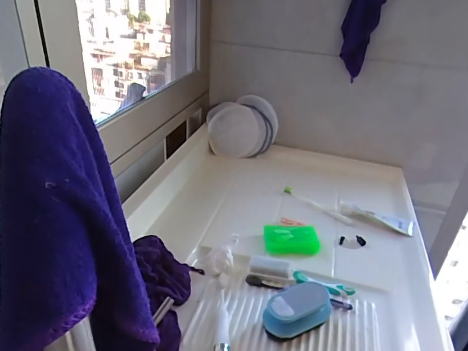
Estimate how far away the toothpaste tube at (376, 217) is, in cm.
81.0
